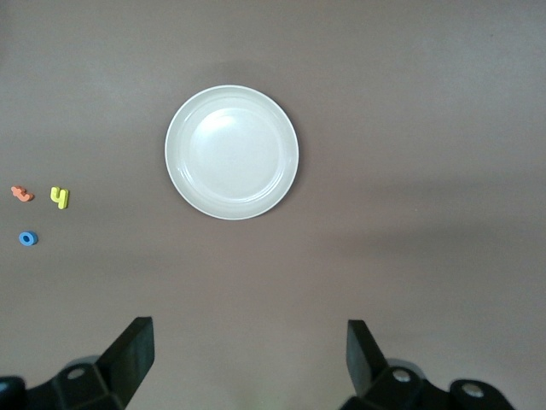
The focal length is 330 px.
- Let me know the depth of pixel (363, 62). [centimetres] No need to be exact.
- approx. 47 cm
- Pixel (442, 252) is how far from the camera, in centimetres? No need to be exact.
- approx. 54 cm
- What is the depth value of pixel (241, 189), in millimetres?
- approx. 519 mm
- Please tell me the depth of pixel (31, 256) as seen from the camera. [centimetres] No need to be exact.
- approx. 57 cm
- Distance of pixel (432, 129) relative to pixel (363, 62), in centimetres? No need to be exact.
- approx. 14 cm
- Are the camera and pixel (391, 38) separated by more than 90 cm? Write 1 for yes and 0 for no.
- 0
